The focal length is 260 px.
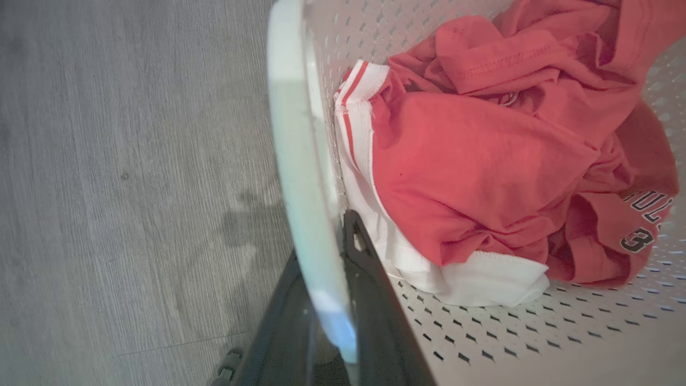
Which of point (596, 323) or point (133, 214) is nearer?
point (596, 323)

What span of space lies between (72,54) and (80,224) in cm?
22.6

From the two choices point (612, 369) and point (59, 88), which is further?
point (59, 88)

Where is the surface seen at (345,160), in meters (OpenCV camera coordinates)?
(0.002, -0.016, 0.165)

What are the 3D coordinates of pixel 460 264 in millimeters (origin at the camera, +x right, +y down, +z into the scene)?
(79, 53, 176)

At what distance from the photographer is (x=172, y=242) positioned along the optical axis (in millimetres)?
341

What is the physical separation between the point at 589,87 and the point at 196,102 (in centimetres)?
40.1

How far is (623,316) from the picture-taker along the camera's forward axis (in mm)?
151

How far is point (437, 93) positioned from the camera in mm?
170

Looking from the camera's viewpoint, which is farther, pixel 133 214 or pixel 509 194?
pixel 133 214

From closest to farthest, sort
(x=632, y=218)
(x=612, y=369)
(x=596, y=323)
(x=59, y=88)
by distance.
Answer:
1. (x=612, y=369)
2. (x=596, y=323)
3. (x=632, y=218)
4. (x=59, y=88)

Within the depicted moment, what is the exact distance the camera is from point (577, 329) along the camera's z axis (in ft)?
0.48

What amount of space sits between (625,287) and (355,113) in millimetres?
226

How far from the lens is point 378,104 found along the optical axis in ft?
0.59

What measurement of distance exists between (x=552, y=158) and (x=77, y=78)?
0.53 m

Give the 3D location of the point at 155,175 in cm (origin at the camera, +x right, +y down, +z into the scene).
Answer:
(-24.4, -1.2, 33.9)

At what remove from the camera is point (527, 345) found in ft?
0.47

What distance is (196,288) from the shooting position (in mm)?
345

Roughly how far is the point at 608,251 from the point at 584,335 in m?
0.07

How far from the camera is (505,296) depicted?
0.554 ft

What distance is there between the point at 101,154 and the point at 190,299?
0.732 ft

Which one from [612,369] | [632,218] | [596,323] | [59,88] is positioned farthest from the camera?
[59,88]

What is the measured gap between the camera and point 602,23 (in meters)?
0.15
